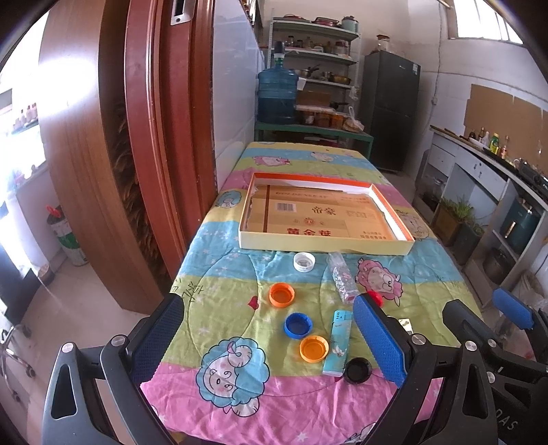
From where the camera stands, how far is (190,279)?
270 millimetres

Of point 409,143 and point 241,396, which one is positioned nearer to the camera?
point 241,396

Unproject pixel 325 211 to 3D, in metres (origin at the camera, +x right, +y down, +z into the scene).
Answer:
(0.109, -0.045, 0.404)

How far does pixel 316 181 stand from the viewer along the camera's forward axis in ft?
1.596

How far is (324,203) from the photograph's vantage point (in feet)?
1.418

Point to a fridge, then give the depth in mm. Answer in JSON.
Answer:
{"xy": [390, 110], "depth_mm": 1769}

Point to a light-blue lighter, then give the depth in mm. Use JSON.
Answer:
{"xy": [337, 342], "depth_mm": 200}

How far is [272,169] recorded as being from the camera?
590 millimetres

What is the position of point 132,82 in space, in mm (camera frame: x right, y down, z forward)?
(-242, -268, 239)

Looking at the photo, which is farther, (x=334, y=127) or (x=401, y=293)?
(x=334, y=127)

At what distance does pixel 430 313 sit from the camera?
0.744 feet

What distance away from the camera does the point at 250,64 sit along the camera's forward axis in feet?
2.422

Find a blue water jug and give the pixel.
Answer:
[276,96]

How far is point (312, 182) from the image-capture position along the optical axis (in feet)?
1.600

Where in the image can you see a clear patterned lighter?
[343,281]

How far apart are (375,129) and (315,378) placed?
8.121 feet

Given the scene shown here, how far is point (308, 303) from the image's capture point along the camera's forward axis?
0.828ft

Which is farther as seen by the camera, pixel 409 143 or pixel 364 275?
pixel 409 143

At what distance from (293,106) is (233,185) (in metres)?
1.044

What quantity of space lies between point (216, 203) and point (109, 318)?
84.4 cm

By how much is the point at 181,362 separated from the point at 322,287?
19.9 cm

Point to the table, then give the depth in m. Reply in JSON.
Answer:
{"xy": [308, 161], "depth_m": 0.669}

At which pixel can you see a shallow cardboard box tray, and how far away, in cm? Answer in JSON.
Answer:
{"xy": [325, 245], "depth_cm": 31.4}
